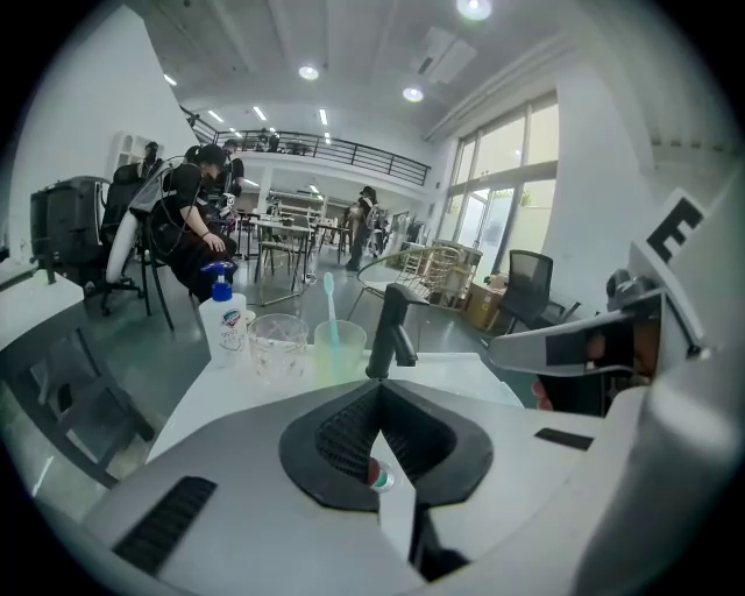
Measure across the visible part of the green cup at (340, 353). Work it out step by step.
Real size ≈ 7.1 cm
Edge pixels: (314, 353), (362, 353)
Apparent size = 362 - 314 = 48 px
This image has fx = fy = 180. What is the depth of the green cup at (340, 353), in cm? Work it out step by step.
Depth = focal length · real size / apparent size = 180 · 7.1 / 48 = 26.6 cm
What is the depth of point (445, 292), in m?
2.295
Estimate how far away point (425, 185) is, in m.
5.378
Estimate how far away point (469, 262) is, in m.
2.165
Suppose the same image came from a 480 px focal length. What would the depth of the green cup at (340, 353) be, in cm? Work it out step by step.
Depth = focal length · real size / apparent size = 480 · 7.1 / 48 = 71.0 cm
